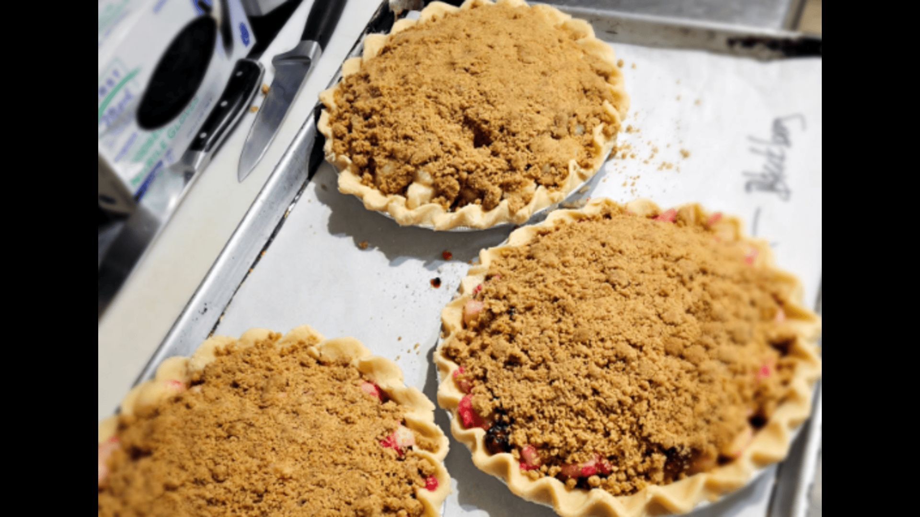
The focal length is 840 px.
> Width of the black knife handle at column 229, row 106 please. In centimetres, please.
3.0 cm
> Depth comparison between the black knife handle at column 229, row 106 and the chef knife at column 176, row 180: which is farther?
the black knife handle
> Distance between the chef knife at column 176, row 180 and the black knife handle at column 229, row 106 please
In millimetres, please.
159 mm
